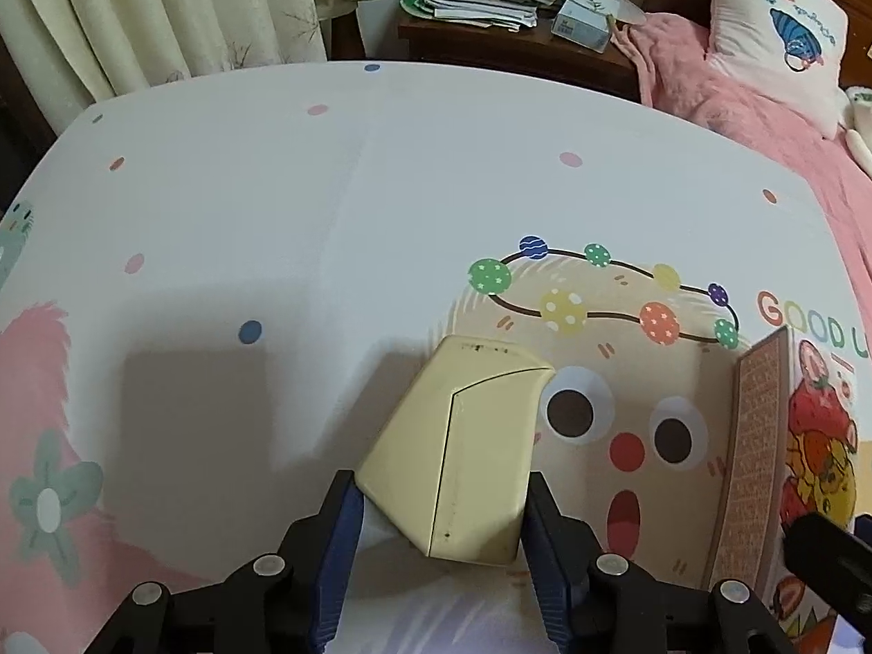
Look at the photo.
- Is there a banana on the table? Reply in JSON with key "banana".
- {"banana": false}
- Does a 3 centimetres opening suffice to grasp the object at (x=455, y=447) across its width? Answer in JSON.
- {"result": false}
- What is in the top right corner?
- A white pillow
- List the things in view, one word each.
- Table, gripper, box, pillow, blanket, curtain, papers
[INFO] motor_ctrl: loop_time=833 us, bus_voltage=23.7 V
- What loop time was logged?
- 833 us
